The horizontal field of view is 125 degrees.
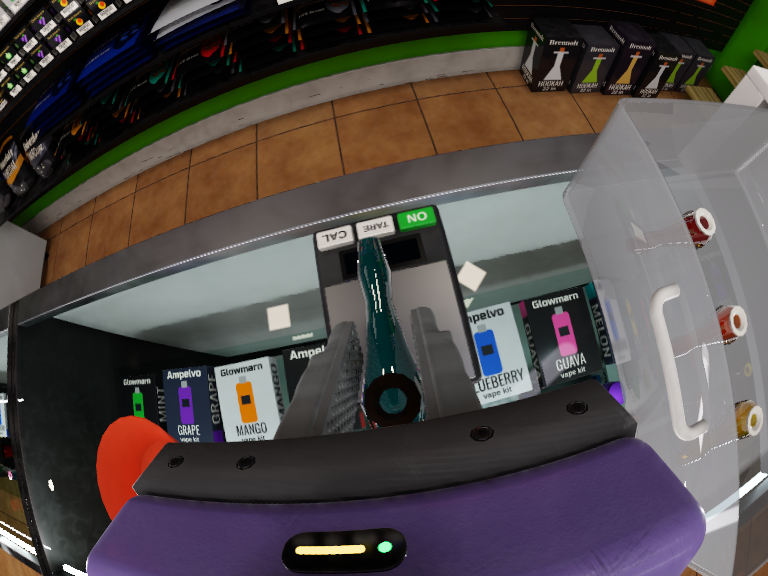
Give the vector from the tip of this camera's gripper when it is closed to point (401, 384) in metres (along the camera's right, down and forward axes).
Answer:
(0.007, 0.018, -0.032)

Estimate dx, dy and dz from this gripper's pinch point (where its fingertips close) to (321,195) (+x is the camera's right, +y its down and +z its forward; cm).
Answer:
(-6.0, -11.2, 13.5)

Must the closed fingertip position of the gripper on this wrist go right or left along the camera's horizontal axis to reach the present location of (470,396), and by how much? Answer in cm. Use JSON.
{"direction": "right", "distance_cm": 2.3}

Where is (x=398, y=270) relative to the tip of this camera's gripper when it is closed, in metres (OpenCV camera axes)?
(0.010, -0.038, 0.080)

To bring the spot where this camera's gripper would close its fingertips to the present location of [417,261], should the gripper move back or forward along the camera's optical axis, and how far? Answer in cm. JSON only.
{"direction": "forward", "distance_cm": 8.9}

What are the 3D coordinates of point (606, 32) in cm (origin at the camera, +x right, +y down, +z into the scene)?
(107.7, -123.7, 114.4)

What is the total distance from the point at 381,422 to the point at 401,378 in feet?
0.071

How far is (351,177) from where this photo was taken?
0.320m

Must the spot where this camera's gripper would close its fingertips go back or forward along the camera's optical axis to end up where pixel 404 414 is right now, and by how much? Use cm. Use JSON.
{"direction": "back", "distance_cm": 3.5}

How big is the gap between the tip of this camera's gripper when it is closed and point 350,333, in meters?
0.025

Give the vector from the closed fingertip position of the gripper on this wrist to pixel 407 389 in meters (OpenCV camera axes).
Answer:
(0.009, 0.020, -0.033)

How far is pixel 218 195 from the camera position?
1507 millimetres

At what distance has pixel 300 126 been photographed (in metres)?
1.555

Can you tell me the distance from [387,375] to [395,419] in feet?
0.066

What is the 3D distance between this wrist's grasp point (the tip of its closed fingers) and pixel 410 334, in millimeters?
69

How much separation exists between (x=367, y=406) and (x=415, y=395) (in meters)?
0.022

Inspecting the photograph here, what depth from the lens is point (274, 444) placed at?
7.2cm

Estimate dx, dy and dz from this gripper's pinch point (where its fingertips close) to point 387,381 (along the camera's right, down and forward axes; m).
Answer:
(0.000, 0.016, -0.031)

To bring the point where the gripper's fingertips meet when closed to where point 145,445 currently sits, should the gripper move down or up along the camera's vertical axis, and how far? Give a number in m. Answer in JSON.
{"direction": "down", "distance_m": 0.131}

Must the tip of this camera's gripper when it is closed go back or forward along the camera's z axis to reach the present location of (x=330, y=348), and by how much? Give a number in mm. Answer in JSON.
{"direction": "back", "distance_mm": 35}
